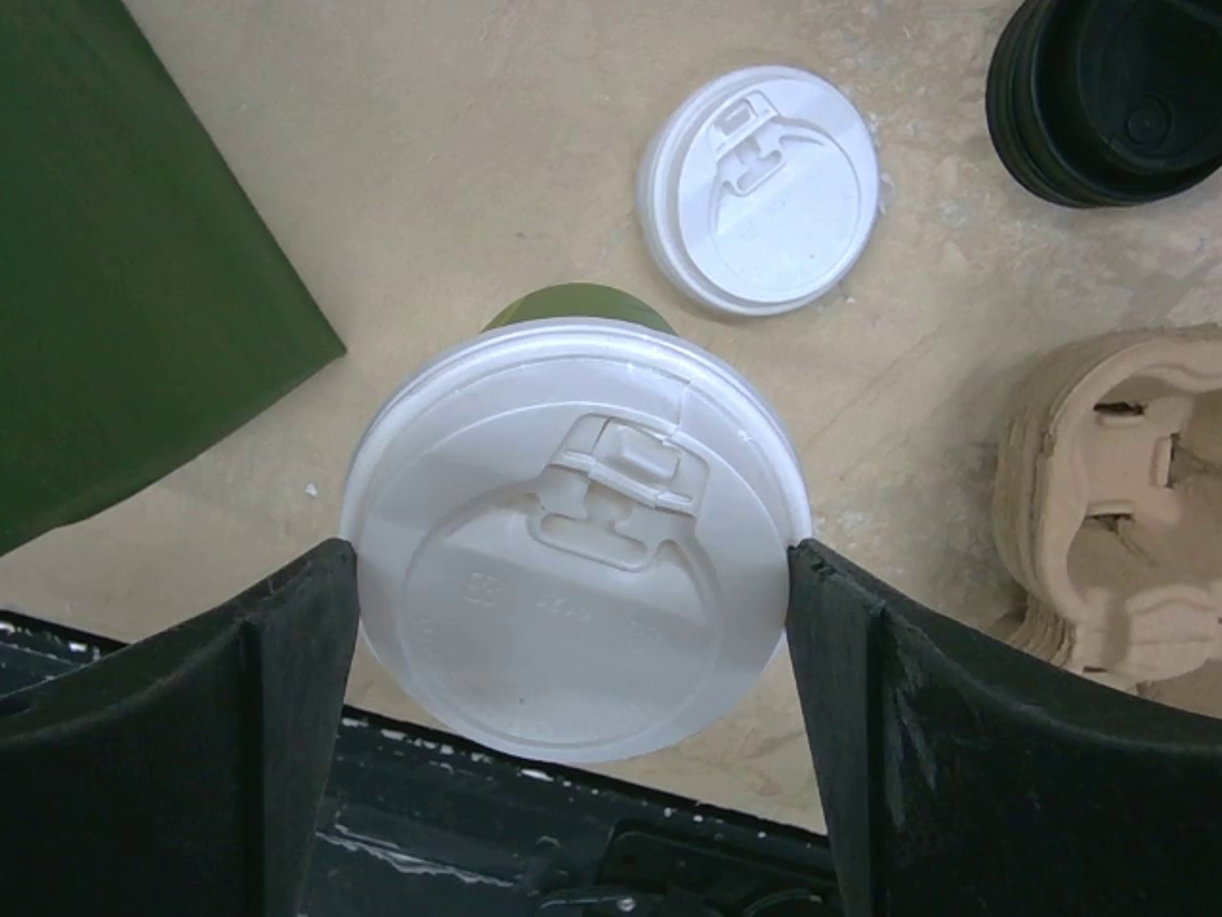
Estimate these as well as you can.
**Question:** What's the depth to the white lid at (758, 172)?
1) 29.9 centimeters
2) 17.9 centimeters
**Answer:** 1

**Question:** How wide do my fingers need to spread to hold the white lid at (758, 172)?
1) 4.7 centimeters
2) 8.8 centimeters
**Answer:** 2

